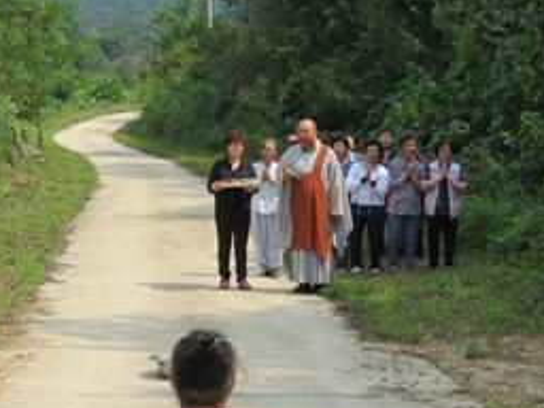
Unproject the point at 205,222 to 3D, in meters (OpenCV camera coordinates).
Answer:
(-1.03, 0.28, 20.92)

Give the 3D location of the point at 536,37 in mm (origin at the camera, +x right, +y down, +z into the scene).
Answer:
(3711, -2340, 19018)

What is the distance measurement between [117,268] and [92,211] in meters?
7.17

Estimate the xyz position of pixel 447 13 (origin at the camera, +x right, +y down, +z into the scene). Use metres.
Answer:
(2.88, -3.12, 22.27)

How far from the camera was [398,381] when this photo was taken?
940 centimetres

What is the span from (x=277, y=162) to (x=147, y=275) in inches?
73.7

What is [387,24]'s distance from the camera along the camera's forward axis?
27.1 metres

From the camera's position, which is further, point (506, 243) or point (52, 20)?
point (52, 20)

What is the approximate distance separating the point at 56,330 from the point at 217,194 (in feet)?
10.5

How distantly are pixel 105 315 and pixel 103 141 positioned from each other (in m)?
34.5

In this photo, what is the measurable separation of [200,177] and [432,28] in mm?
7253

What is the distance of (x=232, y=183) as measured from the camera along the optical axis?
13.9 metres

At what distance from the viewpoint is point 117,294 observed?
1324cm

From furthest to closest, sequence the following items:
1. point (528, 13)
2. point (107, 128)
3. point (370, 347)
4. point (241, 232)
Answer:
1. point (107, 128)
2. point (528, 13)
3. point (241, 232)
4. point (370, 347)

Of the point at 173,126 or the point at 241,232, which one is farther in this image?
the point at 173,126

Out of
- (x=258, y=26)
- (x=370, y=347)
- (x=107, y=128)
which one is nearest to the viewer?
(x=370, y=347)

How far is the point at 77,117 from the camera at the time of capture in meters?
61.0

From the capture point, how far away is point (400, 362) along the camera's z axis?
1011cm

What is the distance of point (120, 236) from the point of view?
18.6 m

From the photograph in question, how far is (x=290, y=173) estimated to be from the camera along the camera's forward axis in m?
14.0

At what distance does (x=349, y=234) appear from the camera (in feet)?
48.6

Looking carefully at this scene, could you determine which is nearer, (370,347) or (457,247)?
(370,347)

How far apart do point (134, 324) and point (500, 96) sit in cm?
994
